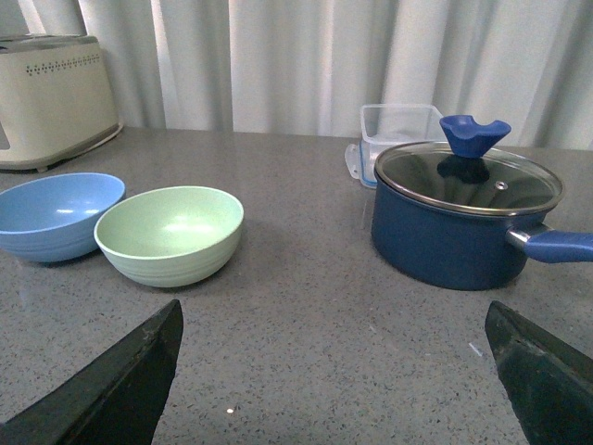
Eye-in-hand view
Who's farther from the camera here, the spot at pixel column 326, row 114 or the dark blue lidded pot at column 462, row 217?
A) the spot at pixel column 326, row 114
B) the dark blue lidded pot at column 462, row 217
A
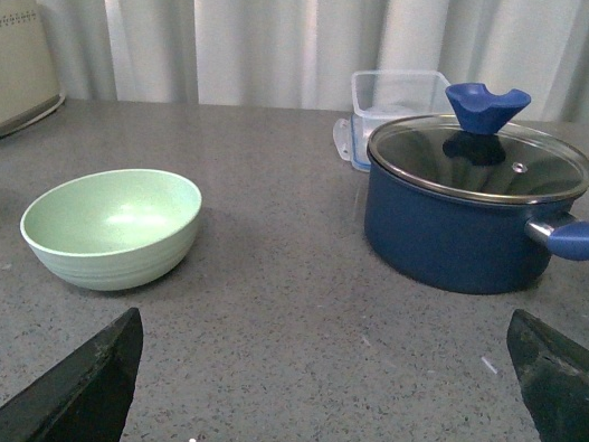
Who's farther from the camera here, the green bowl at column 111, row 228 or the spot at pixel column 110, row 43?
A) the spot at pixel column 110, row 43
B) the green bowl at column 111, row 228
A
